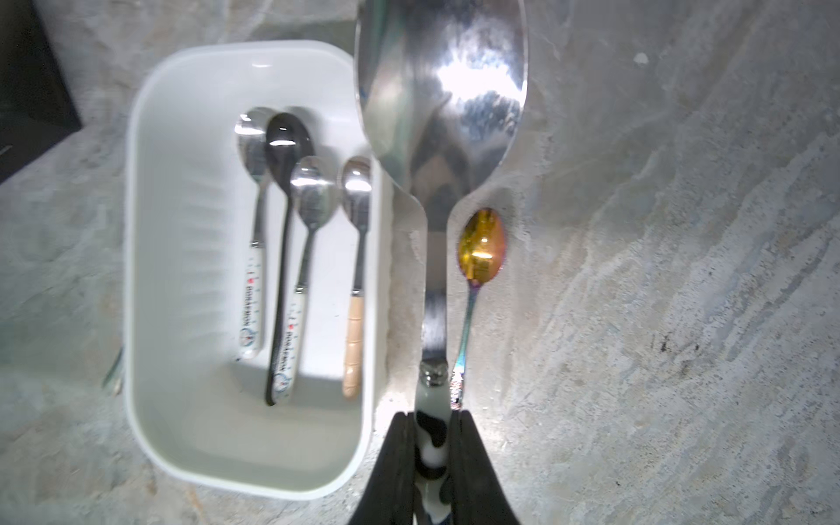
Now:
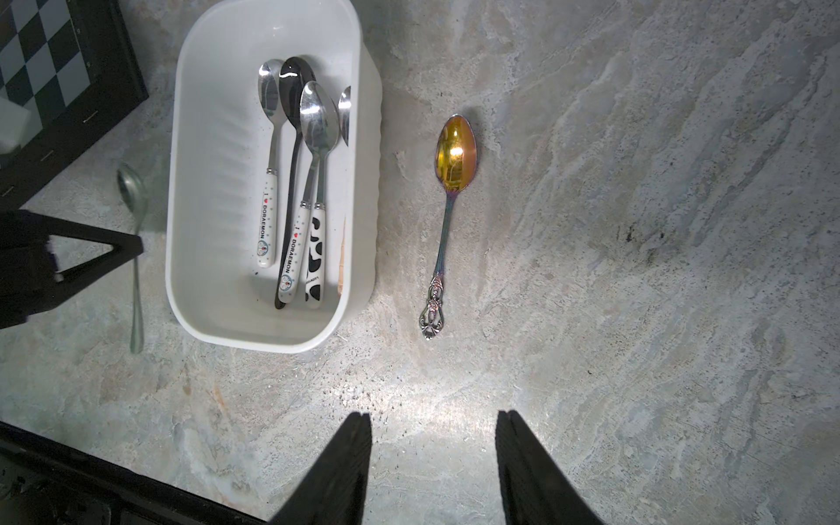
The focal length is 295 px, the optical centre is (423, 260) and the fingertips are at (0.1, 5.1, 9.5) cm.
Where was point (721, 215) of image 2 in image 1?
[756, 331]
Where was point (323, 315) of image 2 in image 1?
[325, 417]
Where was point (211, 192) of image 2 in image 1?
[181, 273]
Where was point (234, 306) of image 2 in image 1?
[212, 411]
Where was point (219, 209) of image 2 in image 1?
[191, 292]
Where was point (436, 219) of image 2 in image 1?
[456, 311]
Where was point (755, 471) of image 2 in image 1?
out of view
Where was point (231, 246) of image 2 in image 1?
[206, 333]
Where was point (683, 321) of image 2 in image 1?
[713, 435]
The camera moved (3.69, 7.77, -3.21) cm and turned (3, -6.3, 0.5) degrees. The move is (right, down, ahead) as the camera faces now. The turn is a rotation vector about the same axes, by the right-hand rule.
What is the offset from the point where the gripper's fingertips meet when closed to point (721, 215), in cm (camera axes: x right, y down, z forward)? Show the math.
Same point in image 1: (756, 331)
Lens distortion: small
With the camera's turn undone = (756, 331) rotated by (-3, 6.3, -0.5) degrees = (848, 356)
Parallax in y = 356 - 215 = 141 px
Pixels from centre = 356 - 260 = 96 px
Depth = (focal length * move down - pixels from centre * move ahead) / parallax = (295 * 7.77 - 96 * (-3.21)) / 141 = (2292.15 - (-308.16)) / 141 = 2600.31 / 141 = 18.4 cm
Right of the camera: about 18.7 cm
Down from the camera: about -2.6 cm
From the fingertips = (right, down, depth) - fingertips = (18.7, -2.6, 18.4) - (0.1, 5.1, 9.5) = (18.6, -7.7, 8.9) cm
Between the fingers? no
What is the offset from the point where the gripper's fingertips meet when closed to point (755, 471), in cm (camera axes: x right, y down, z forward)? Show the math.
Same point in image 1: out of view, so can't triangulate
Depth by eye: about 18.7 cm
Right of the camera: about 21.1 cm
Down from the camera: about 12.6 cm
From the fingertips = (right, down, depth) - fingertips = (21.1, 12.6, 18.7) - (0.1, 5.1, 9.5) = (21.0, 7.5, 9.2) cm
Between the fingers? no
